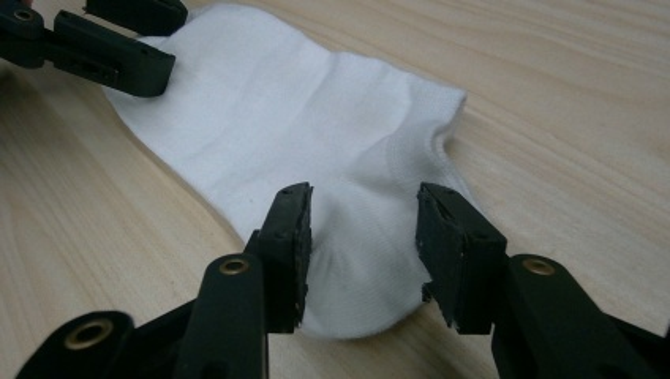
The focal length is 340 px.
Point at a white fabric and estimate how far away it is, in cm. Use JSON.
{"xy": [280, 112], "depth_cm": 13.2}
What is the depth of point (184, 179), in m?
0.138
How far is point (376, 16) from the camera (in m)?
0.166
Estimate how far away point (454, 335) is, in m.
0.102
